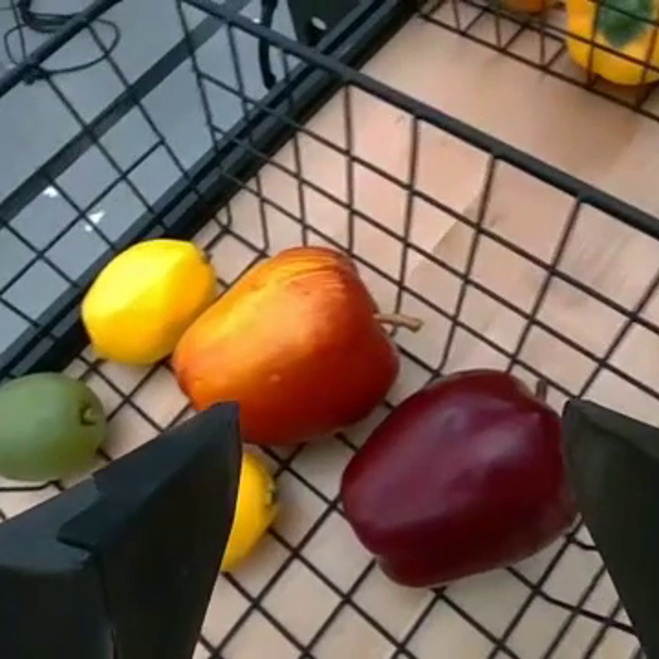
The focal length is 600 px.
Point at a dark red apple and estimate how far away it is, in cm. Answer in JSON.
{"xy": [462, 478], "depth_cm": 19.2}
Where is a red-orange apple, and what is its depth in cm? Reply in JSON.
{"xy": [290, 348], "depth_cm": 21.1}
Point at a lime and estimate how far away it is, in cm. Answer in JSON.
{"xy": [37, 425], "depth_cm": 24.8}
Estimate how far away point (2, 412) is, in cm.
24.8
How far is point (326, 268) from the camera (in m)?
0.223
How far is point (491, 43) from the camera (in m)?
0.355
